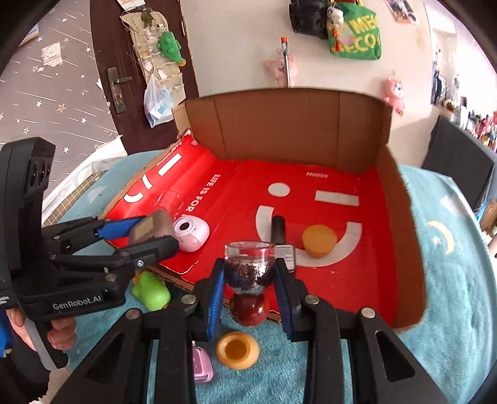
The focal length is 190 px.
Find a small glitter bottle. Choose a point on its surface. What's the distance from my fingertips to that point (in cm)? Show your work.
Where the fingertips would meet: pixel (250, 268), depth ≈ 12.9 cm
Small glitter bottle: pixel (249, 269), depth ≈ 10.3 cm
Forward = object depth - fingertip depth = 10.3 - 12.9 = -2.6 cm
Right of the fingertips ≈ -0.1 cm
Down from the fingertips ≈ -0.7 cm
Total distance = sqrt(forward^2 + right^2 + down^2) = sqrt((-2.6)^2 + (-0.1)^2 + (-0.7)^2) = 2.7 cm
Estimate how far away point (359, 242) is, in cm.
19.5
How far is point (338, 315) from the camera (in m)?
0.068
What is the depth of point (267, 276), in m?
0.105
